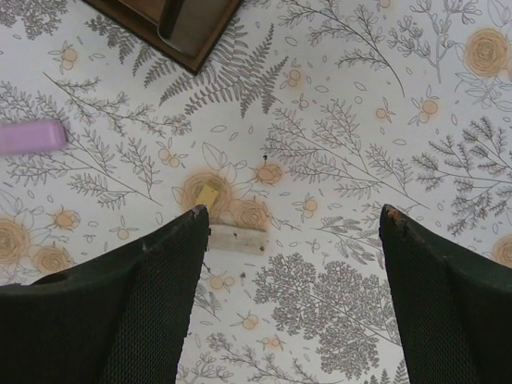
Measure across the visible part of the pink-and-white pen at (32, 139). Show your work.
Real span ≈ 2.3 cm
Opposite edges: (31, 121), (34, 152)
Span in the image = √((34 − 31)² + (152 − 121)²) = 31 px
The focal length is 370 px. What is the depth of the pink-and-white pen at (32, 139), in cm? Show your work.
Depth = focal length × real span ÷ span in the image = 370 × 2.3 ÷ 31 = 27.5 cm
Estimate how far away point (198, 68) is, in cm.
27.7
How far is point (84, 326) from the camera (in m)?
0.064
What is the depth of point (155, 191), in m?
0.302
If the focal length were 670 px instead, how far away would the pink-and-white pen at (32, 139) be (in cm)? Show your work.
Depth = focal length × real span ÷ span in the image = 670 × 2.3 ÷ 31 = 49.7 cm
